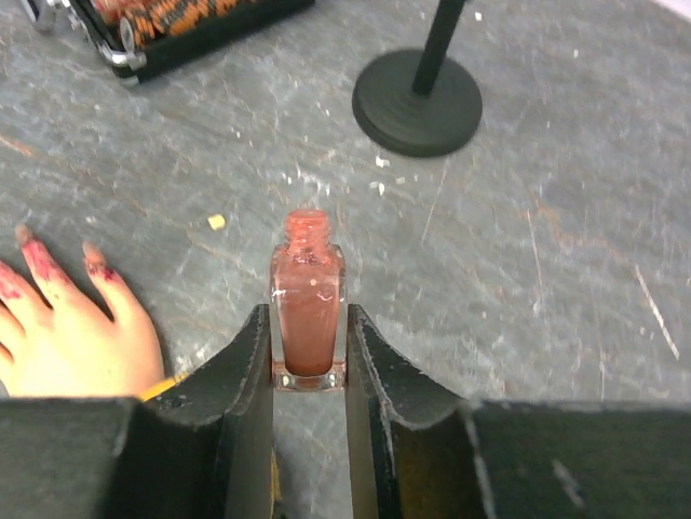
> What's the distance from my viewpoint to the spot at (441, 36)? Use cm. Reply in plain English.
Measured from the camera, the spot at (441, 36) is 33.5 centimetres away.
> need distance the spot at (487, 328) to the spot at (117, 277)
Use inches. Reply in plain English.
Measured in 3D, the distance from the spot at (487, 328) to the spot at (117, 277) is 10.1 inches.
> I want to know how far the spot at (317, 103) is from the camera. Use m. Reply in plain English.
In camera coordinates, the spot at (317, 103) has a depth of 0.399 metres.
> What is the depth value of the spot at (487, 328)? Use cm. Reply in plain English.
Seen from the camera, the spot at (487, 328) lies at a depth of 33.5 centimetres.
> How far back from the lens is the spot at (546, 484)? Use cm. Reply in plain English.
The estimated depth of the spot at (546, 484) from the camera is 3.2 centimetres.
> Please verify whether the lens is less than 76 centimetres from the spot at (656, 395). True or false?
true
